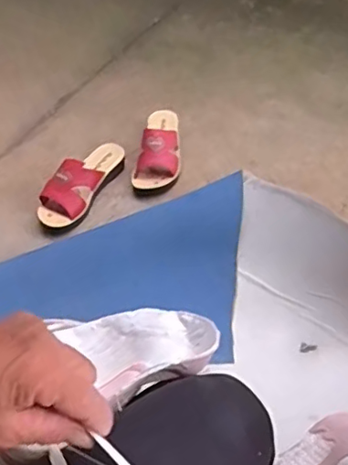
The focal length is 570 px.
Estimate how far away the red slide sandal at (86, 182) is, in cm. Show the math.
Edges: (111, 142), (44, 227)
True span: about 20.5 cm
Span in pixels = sqrt((111 - 44)^2 + (227 - 142)^2) = 108 px
Distance from the camera = focal length * true span / span in pixels = 570 * 20.5 / 108 = 108.2 cm
